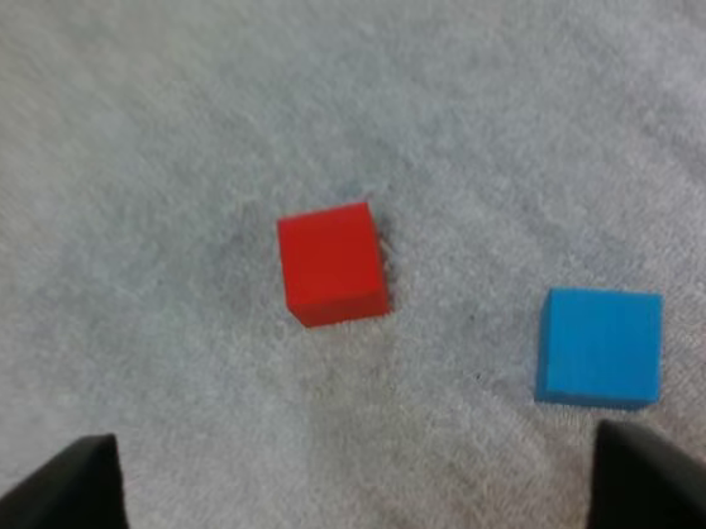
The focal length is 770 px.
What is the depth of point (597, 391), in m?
0.266
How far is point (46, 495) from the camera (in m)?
0.088
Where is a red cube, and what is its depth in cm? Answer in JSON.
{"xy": [333, 265], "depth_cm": 29.5}
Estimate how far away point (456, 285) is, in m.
0.321
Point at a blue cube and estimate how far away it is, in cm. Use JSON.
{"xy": [601, 346], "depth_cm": 26.9}
